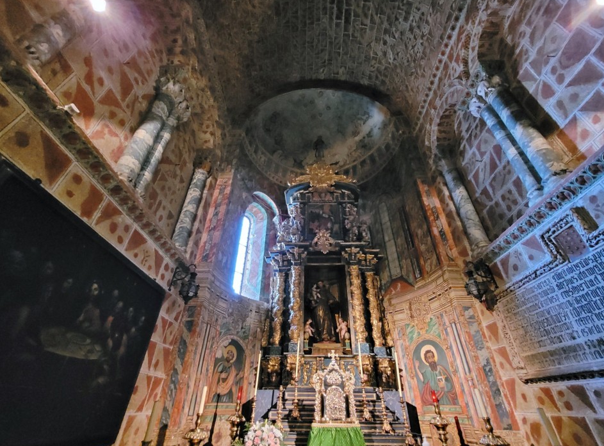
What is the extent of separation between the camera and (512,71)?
652 cm

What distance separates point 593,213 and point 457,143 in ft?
17.2

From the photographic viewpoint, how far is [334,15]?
1066 cm

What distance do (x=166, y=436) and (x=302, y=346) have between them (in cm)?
330

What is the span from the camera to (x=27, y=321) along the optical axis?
2.96 metres

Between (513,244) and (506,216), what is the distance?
1.03 m

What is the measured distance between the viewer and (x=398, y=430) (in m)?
5.14

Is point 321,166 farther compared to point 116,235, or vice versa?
point 321,166

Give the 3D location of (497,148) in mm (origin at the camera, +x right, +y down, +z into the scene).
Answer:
(4910, -1859, 6860)

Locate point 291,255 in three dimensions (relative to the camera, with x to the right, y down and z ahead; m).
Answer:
(-0.34, 1.05, 8.87)

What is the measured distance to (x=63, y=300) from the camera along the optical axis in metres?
3.41

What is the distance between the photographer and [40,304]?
312cm

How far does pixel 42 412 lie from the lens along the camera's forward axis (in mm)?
3057

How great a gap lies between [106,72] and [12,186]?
335cm

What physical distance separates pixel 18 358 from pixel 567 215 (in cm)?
761

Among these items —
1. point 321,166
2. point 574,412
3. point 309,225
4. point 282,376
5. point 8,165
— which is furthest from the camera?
point 321,166

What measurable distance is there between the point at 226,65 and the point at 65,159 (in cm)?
871

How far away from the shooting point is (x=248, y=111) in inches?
471

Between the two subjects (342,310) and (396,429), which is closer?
(396,429)

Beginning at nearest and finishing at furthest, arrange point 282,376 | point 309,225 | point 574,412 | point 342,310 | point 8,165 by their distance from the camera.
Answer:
1. point 8,165
2. point 574,412
3. point 282,376
4. point 342,310
5. point 309,225

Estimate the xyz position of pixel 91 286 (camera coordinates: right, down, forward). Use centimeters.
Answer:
(-291, 88, 386)

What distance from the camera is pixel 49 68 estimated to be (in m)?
4.03

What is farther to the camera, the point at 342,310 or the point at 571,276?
the point at 342,310
